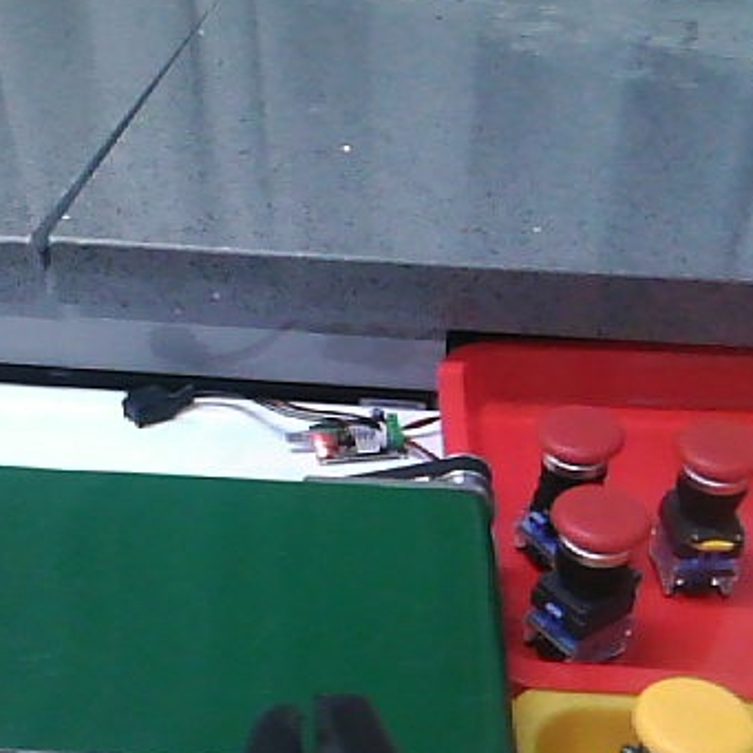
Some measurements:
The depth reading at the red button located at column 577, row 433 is 46.4 centimetres.
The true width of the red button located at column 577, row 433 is 3.5 centimetres.
